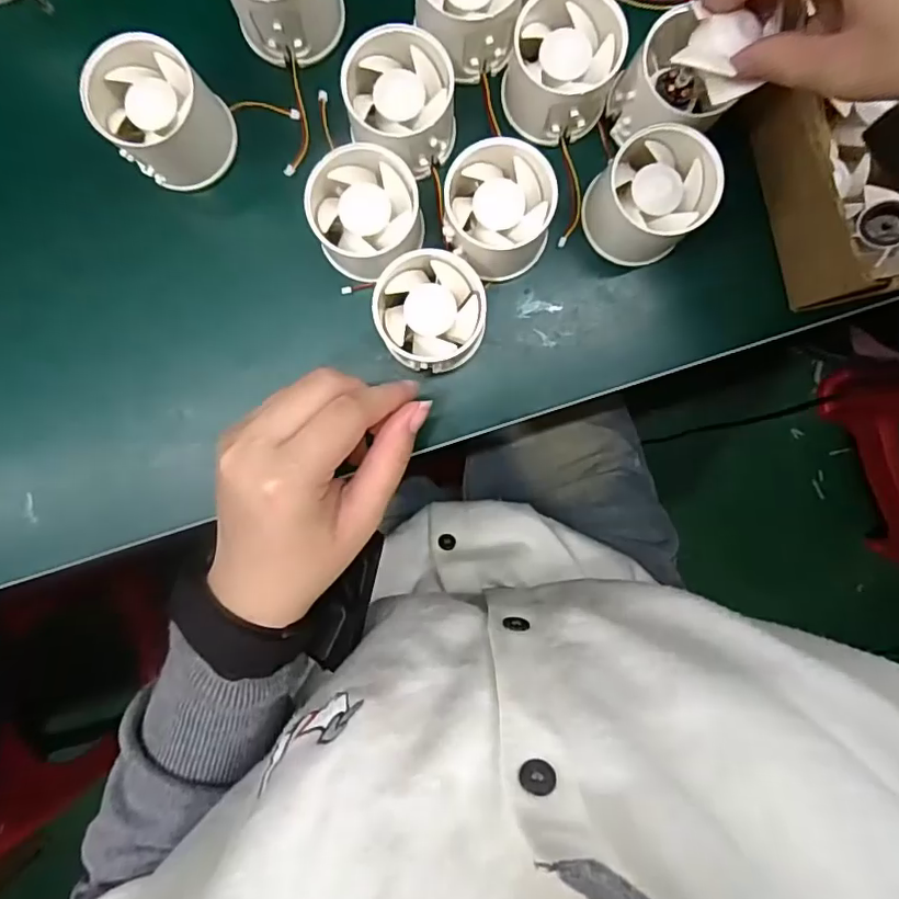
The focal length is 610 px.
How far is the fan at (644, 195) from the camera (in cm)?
30.4
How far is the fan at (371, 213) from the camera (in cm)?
30.4
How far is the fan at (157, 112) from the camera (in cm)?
29.9
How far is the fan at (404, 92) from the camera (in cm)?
30.5
